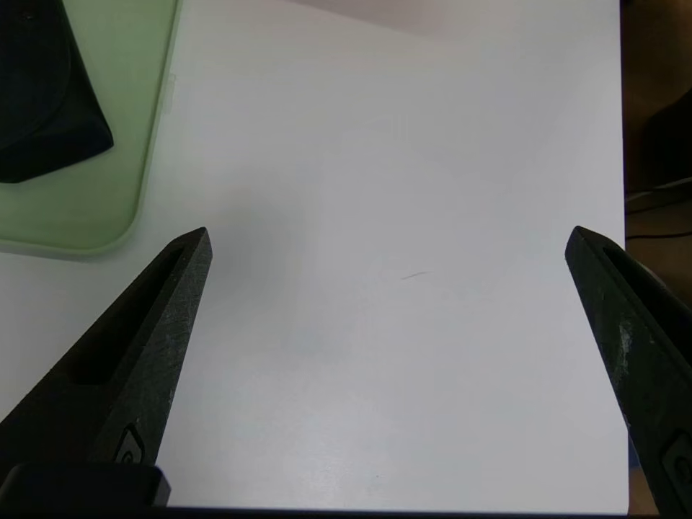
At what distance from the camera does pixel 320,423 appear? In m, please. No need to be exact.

I'd estimate 0.32 meters.

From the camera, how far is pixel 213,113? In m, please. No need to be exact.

0.34 meters.

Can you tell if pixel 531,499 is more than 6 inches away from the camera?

yep

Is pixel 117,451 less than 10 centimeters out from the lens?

yep

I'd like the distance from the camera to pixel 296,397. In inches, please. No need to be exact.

Pixel 296,397 sits about 13 inches away.

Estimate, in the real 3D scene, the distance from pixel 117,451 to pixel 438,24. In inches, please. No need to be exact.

Somewhere around 17 inches.

